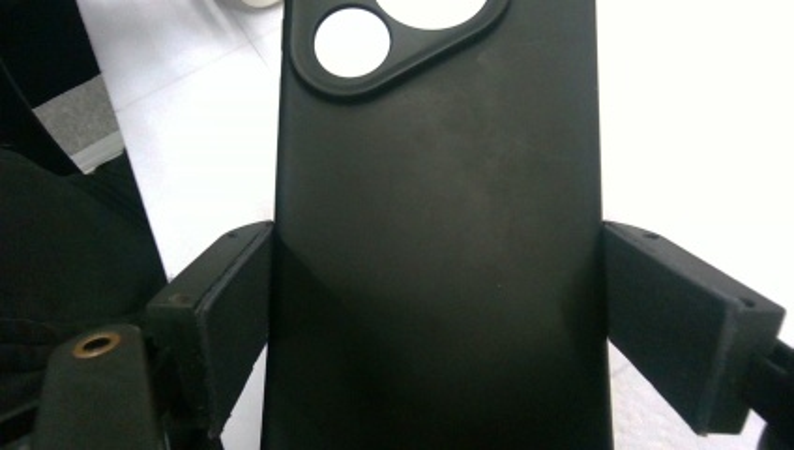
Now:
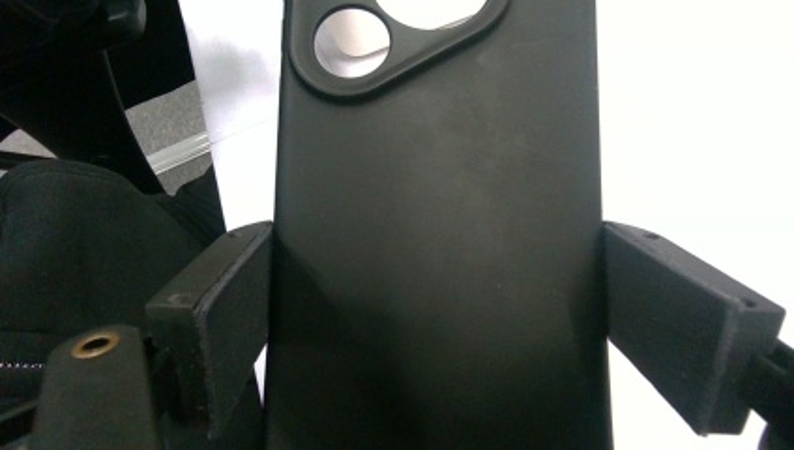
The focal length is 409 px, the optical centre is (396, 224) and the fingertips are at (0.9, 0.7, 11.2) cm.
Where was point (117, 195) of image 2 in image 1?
[24, 173]
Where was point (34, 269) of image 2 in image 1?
out of view
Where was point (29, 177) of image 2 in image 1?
out of view
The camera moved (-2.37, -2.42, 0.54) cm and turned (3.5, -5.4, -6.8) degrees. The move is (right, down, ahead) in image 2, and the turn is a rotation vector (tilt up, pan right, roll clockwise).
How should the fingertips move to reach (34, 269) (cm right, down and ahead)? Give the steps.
Match in image 1: out of view, so can't triangulate
Estimated depth ~ 19.1 cm
Right of the camera ~ -17.1 cm
Down from the camera ~ 2.1 cm
Offset = (right, down, depth) - fingertips = (-17.1, 2.1, 19.1) - (0.9, 0.7, 11.2) = (-18.0, 1.4, 7.9) cm
Is that point where the fingertips would close? no
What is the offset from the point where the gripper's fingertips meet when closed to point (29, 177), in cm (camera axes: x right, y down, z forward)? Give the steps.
Match in image 1: out of view, so can't triangulate
Estimated depth ~ 23.1 cm
Right of the camera ~ -21.0 cm
Down from the camera ~ -2.7 cm
Offset = (right, down, depth) - fingertips = (-21.0, -2.7, 23.1) - (0.9, 0.7, 11.2) = (-21.9, -3.4, 11.9) cm
Is that point where the fingertips would close? no
